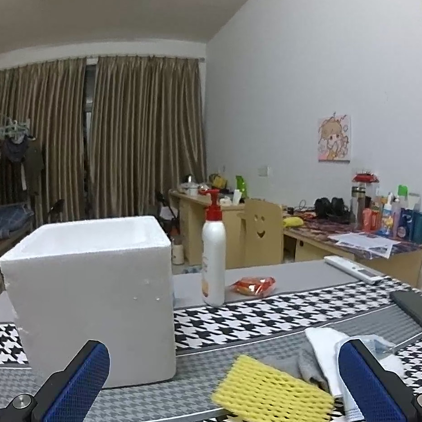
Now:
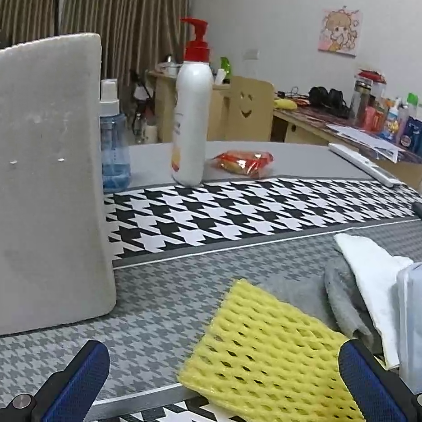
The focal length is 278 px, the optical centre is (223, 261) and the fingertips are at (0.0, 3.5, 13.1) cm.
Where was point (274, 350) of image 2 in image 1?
[261, 387]
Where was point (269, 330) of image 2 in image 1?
[258, 377]
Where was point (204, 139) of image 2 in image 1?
[223, 274]
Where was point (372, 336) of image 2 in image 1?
[322, 380]
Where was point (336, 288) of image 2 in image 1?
[303, 358]
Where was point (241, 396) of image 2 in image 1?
[243, 406]
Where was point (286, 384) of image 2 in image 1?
[268, 403]
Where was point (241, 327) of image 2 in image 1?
[242, 376]
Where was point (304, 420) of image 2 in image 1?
out of view
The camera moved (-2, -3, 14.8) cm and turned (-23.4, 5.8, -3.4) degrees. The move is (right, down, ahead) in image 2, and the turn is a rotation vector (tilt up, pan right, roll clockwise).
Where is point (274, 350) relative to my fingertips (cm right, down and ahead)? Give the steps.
Same point in image 1: (261, 387)
Lens distortion: too large to triangulate
Depth by eye ≈ 13.5 cm
Right of the camera ≈ 2.6 cm
Down from the camera ≈ 4.6 cm
Offset = (right, down, depth) - fingertips = (2.6, 4.6, 13.5) - (0.0, 3.5, 13.1) = (2.6, 1.1, 0.4) cm
Between the fingers? maybe
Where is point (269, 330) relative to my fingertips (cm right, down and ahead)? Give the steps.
Same point in image 1: (258, 377)
Lens distortion: too large to triangulate
Depth by eye ≈ 14.1 cm
Right of the camera = (x - centre x) * depth / focal length = (269 - 223) * 14.1 / 278 = 2.3 cm
Down from the camera = (y - centre y) * depth / focal length = (330 - 261) * 14.1 / 278 = 3.5 cm
Offset = (right, down, depth) - fingertips = (2.3, 3.5, 14.1) - (0.0, 3.5, 13.1) = (2.3, 0.0, 1.0) cm
Between the fingers? maybe
